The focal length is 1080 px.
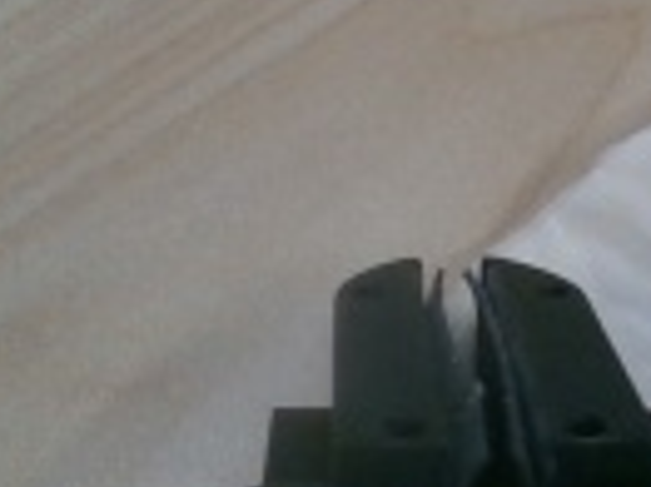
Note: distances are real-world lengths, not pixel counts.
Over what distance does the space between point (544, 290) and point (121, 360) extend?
4.8 centimetres

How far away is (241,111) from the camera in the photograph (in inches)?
5.31

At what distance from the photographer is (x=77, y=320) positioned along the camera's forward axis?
118 mm

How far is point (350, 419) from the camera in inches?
3.02

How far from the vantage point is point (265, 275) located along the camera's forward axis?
0.405ft

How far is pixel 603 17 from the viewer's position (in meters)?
0.149

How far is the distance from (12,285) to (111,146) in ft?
0.070

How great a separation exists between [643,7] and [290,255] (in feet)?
0.213

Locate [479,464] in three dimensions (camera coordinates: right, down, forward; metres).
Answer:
(0.013, 0.018, 0.089)

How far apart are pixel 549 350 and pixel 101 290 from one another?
5.6 centimetres

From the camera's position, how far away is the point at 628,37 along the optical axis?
5.82 inches

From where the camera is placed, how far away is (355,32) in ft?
0.471

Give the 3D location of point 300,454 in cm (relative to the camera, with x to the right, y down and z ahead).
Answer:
(-0.2, 1.6, 8.2)

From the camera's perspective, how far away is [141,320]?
0.119 m

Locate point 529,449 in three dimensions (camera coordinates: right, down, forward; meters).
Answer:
(0.015, 0.015, 0.078)

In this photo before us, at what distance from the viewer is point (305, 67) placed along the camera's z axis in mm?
140
